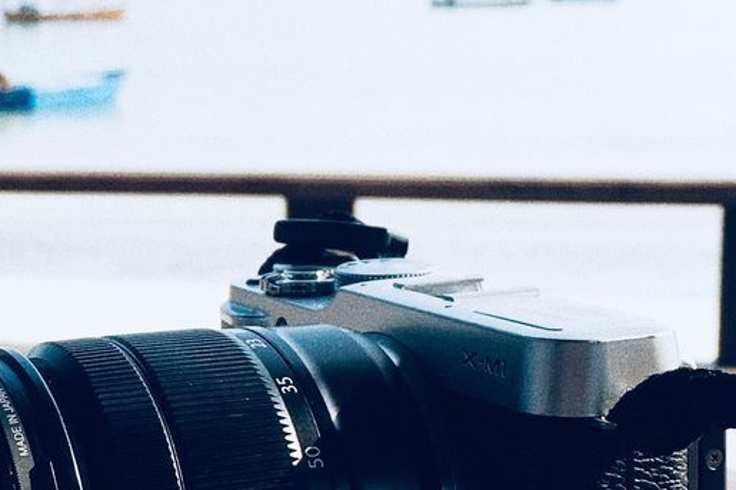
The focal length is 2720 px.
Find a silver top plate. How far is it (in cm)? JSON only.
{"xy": [479, 336], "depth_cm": 45.1}
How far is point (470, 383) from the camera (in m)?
0.454
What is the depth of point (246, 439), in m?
0.440
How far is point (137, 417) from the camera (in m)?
0.436
